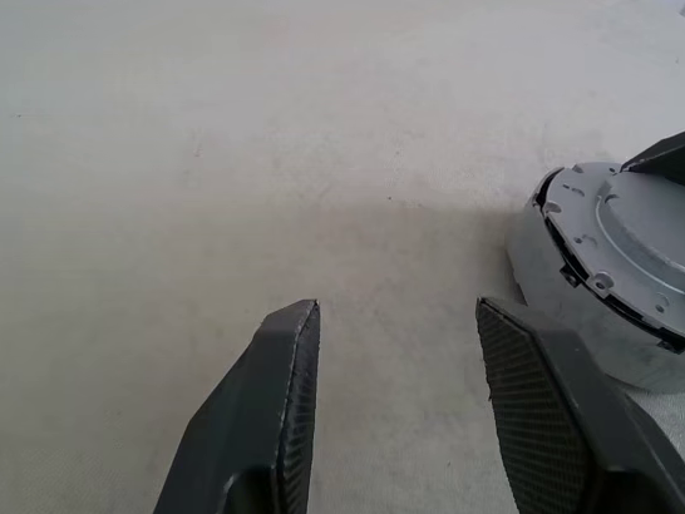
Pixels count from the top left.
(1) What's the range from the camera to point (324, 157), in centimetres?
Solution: 22.7 cm
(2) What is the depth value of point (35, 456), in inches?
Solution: 4.7 in
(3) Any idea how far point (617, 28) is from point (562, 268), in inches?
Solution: 15.6 in
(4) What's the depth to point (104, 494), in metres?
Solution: 0.117 m
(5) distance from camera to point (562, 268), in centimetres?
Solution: 16.1 cm
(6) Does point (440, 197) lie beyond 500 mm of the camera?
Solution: Nope
